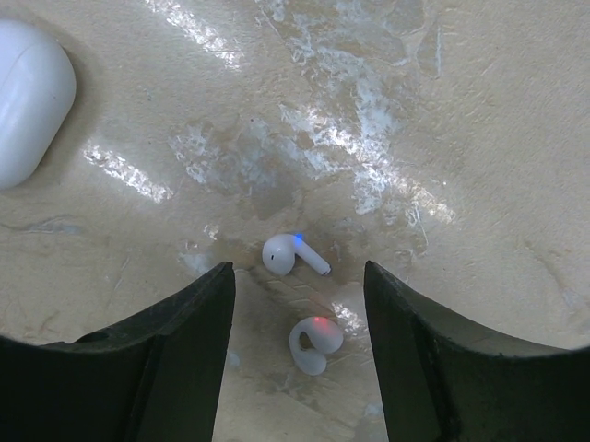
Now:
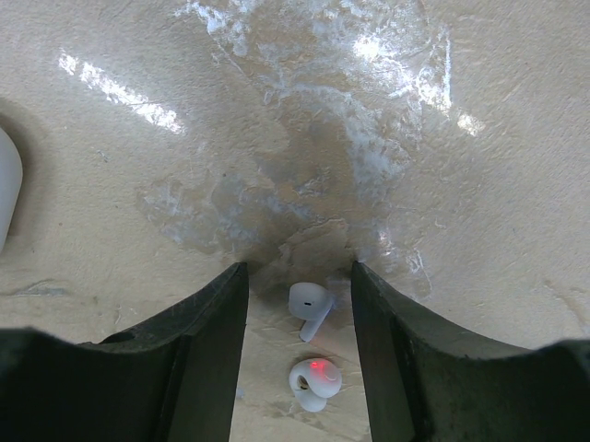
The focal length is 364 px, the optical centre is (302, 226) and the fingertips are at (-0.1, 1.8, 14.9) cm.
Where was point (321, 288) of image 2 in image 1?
[327, 238]
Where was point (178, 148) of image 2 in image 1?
[215, 93]
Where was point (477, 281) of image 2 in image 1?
[467, 239]
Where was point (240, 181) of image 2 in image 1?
[265, 127]
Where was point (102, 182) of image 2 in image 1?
[141, 119]
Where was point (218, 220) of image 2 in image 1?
[241, 162]
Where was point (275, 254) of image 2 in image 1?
[288, 200]
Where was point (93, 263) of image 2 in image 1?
[114, 200]
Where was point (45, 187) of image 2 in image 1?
[87, 120]
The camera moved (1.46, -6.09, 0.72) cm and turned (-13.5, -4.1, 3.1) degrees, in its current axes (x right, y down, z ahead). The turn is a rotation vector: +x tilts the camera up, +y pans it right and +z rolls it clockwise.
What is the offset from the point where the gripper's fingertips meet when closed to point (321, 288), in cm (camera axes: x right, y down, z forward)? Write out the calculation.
In image 1: (327, 238)
Lens distortion: small
Without the rotation = (327, 238) rotated by (13.5, 4.1, -3.1) degrees = (353, 149)
Shift in y = 149 - 288 = -139 px
Pixels from centre = 149 - 226 = -77 px
Depth = (focal length * move down - pixels from centre * move ahead) / shift = (364 * (-6.09) - (-77) * 0.72) / (-139) = (-2216.76 - (-55.44)) / (-139) = -2161.32 / (-139) = 15.5 cm
Right of the camera = (x - centre x) * depth / focal length = (321 - 302) * 15.5 / 364 = 0.8 cm
Down from the camera = (y - centre y) * depth / focal length = (288 - 226) * 15.5 / 364 = 2.6 cm
Offset = (right, down, depth) - fingertips = (0.8, 2.6, 15.5) - (-0.1, 1.8, 14.9) = (0.9, 0.8, 0.6) cm
If I closed now, would that point be between the fingertips? yes
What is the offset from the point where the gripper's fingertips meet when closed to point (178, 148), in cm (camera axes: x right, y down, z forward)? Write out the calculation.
In image 1: (215, 93)
Lens distortion: small
Without the rotation = (215, 93) rotated by (13.5, 4.1, -3.1) degrees = (223, -7)
Shift in y = -7 - 148 = -155 px
Pixels from centre = -7 - 226 = -233 px
Depth = (focal length * move down - pixels from centre * move ahead) / shift = (364 * (-6.09) - (-233) * 0.72) / (-155) = (-2216.76 - (-167.76)) / (-155) = -2049 / (-155) = 13.2 cm
Right of the camera = (x - centre x) * depth / focal length = (178 - 302) * 13.2 / 364 = -4.5 cm
Down from the camera = (y - centre y) * depth / focal length = (148 - 226) * 13.2 / 364 = -2.8 cm
Offset = (right, down, depth) - fingertips = (-4.5, -2.8, 13.2) - (-0.1, 1.8, 14.9) = (-4.4, -4.6, -1.7) cm
If I closed now, would that point be between the fingertips? no
